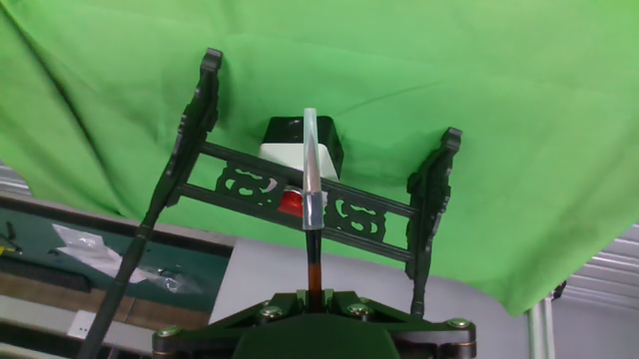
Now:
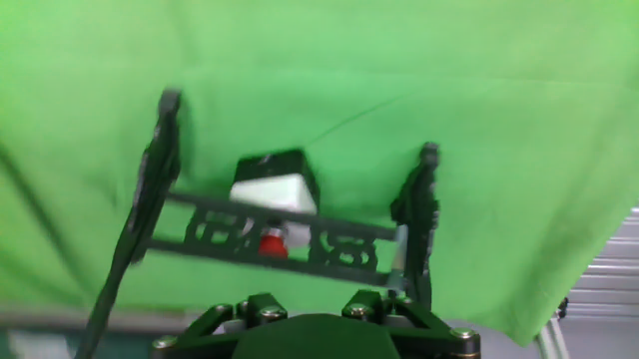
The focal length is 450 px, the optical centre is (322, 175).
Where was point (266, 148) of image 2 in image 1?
[296, 112]
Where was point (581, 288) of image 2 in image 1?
[582, 275]
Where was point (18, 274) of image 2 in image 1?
[65, 185]
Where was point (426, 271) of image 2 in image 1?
[428, 248]
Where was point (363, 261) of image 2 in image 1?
[372, 231]
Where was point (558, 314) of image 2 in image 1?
[553, 295]
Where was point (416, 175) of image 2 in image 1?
[436, 156]
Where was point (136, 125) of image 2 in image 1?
[179, 74]
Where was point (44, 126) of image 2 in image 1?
[96, 64]
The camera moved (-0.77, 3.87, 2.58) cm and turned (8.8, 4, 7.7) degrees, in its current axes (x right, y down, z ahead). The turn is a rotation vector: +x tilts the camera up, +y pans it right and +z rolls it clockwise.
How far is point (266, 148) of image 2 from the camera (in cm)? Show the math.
In image 1: (296, 112)
Lens distortion: small
Corrected for the turn = (296, 112) rotated by (-8.8, -4, -7.7) degrees = (261, 187)
Parallax in y = 187 - 148 = 39 px
Pixels from centre = 187 - 175 = 12 px
Depth = (focal length · move down - pixels from centre · move ahead) / parallax = (450 · 3.87 - 12 · 2.58) / 39 = (1741.5 - 30.96) / 39 = 1710.54 / 39 = 43.9 cm
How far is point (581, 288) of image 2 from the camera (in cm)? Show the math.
In image 1: (582, 275)
Lens distortion: small
Corrected for the turn = (582, 275) rotated by (-8.8, -4, -7.7) degrees = (567, 310)
Parallax in y = 310 - 288 = 22 px
Pixels from centre = 310 - 175 = 135 px
Depth = (focal length · move down - pixels from centre · move ahead) / parallax = (450 · 3.87 - 135 · 2.58) / 22 = (1741.5 - 348.3) / 22 = 1393.2 / 22 = 63.3 cm
